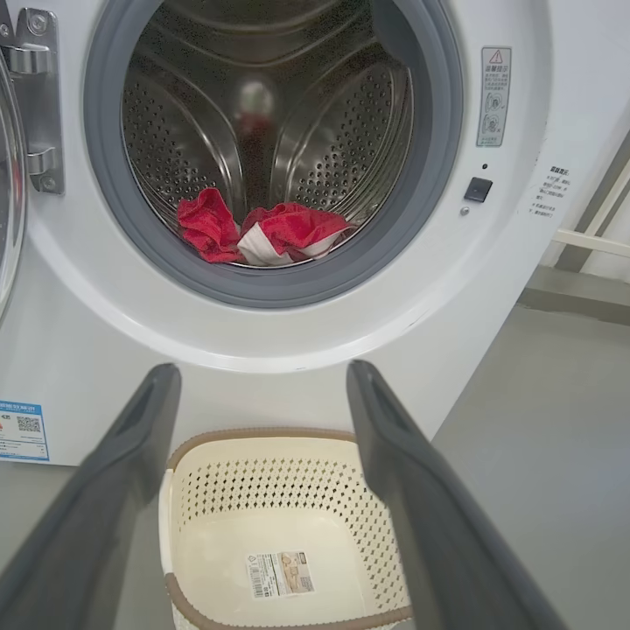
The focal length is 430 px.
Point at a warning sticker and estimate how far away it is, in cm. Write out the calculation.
Pixel: (496, 53)
Endpoints: (491, 146), (496, 46)
Size in the image = sqrt((496 - 491)^2 + (146 - 46)^2) = 100 px
Real size: about 7.9 cm
Distance from the camera = focal length * real size / size in the image = 430 * 7.9 / 100 = 34.0 cm
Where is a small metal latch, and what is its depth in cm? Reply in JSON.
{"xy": [34, 51], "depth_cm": 30.4}
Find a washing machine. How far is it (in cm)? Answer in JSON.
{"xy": [469, 88], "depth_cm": 35.4}
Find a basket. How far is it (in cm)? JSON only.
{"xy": [279, 548], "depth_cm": 54.1}
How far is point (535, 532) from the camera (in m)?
0.620
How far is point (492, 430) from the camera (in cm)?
79.1
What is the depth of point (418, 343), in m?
0.481
